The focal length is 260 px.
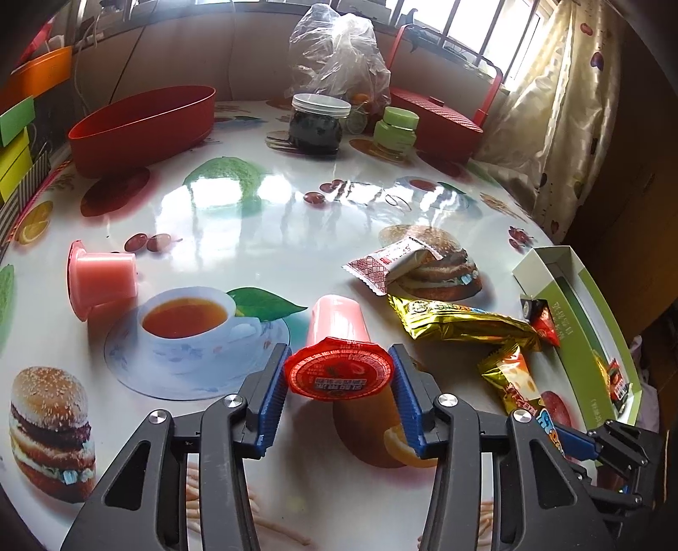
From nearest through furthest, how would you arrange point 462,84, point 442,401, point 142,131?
point 442,401 → point 142,131 → point 462,84

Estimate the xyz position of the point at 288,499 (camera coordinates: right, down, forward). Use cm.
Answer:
(-2.2, 9.6, 8.7)

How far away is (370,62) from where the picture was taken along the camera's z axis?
11.49 inches

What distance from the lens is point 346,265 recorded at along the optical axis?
16.9cm

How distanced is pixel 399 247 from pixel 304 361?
10.9 centimetres

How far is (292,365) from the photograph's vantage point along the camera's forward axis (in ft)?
0.325

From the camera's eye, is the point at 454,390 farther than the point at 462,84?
No

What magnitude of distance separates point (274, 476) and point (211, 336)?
0.255ft

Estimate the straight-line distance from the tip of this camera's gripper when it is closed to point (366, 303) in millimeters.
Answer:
43

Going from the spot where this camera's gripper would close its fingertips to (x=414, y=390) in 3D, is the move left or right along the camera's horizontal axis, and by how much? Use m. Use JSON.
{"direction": "right", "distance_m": 0.027}

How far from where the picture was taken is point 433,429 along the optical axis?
2.68 inches

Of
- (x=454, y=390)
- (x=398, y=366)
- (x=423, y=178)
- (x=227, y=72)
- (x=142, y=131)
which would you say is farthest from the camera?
(x=227, y=72)

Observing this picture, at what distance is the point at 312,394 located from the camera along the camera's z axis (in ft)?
0.345

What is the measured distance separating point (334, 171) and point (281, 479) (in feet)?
0.867

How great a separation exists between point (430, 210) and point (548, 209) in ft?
1.904

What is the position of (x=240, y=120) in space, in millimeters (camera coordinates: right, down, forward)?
(-143, -243, 310)

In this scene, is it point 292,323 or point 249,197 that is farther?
point 249,197

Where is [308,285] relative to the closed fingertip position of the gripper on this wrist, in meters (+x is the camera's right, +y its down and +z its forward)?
(-0.017, -0.034, 0.029)

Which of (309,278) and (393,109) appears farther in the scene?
(393,109)

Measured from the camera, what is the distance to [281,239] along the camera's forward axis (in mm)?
178

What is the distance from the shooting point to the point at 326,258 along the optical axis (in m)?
0.177

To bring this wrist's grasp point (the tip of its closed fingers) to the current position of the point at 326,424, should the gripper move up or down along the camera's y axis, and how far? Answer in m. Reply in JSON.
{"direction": "down", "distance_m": 0.032}

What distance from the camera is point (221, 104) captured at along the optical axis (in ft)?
1.155

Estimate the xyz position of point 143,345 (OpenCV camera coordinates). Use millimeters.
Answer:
(-104, 33, 110)

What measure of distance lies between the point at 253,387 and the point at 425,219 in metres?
0.216

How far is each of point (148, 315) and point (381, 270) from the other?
14.3cm

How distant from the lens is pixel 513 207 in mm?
342
